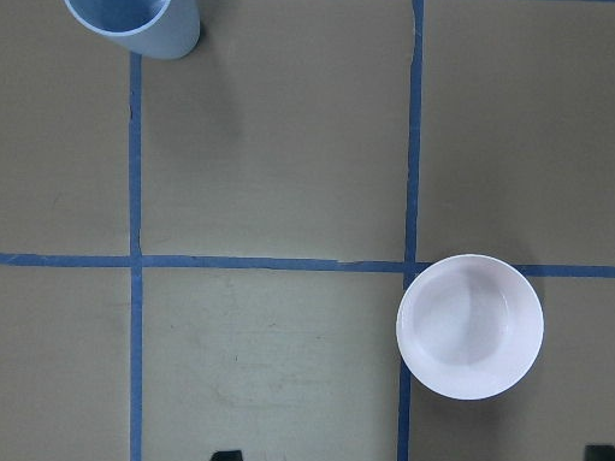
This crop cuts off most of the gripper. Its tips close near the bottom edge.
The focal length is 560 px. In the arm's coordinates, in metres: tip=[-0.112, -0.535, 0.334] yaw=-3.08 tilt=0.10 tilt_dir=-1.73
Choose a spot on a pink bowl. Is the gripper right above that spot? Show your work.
Pink bowl: pixel (468, 326)
Going straight down, the gripper lands at: (376, 316)
Gap right in the picture ≈ 0.082 m
Gap up in the picture ≈ -0.010 m
Picture right, in the arm's axes = (cos(yaw), sin(yaw)) = (cos(-3.08), sin(-3.08)) = (-0.998, -0.062)
Picture up, in the arm's axes = (-sin(yaw), cos(yaw)) = (0.062, -0.998)
Move = gap right * picture right + gap up * picture up = 0.082 * (-0.998, -0.062) + (-0.010) * (0.062, -0.998) = (-0.082, 0.005) m
Goal = tip + move = (-0.112, -0.535) + (-0.082, 0.005) = (-0.194, -0.530) m
Length of the move = sqrt((-0.082)^2 + 0.005^2) = 0.082 m
Lined up (within 0.02 m)? 0.082 >= 0.02, so no
